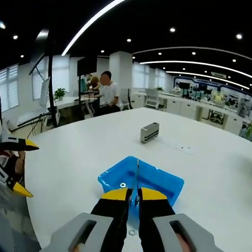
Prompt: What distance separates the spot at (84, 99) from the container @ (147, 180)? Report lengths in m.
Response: approximately 2.235 metres

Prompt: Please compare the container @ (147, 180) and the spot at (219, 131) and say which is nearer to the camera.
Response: the container @ (147, 180)

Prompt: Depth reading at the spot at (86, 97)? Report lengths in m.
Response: approximately 2.249 metres

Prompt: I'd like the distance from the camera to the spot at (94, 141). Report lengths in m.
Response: approximately 0.494 metres

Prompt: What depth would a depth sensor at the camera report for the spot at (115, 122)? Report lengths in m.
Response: approximately 0.737 metres

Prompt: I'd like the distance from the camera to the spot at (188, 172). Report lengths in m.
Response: approximately 0.296 metres

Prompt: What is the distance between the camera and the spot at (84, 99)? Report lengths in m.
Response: approximately 2.177 metres

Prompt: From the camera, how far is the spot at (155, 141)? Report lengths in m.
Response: approximately 0.500 metres

